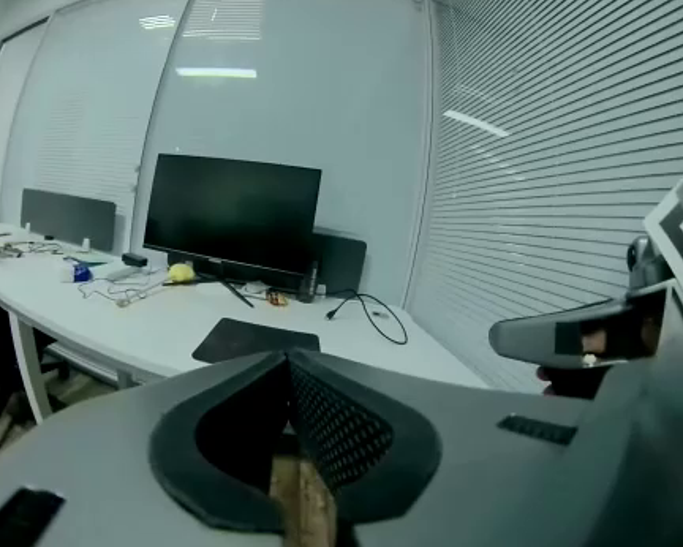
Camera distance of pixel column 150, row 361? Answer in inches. approx. 12.9 inches
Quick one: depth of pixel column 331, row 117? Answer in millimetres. approx. 871 millimetres
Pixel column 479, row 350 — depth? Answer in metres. approx. 0.654 metres
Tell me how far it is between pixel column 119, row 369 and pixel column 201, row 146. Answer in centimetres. approx. 88.6 centimetres
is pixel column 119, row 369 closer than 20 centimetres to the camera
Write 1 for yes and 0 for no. 0
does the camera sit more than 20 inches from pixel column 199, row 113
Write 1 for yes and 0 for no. 1
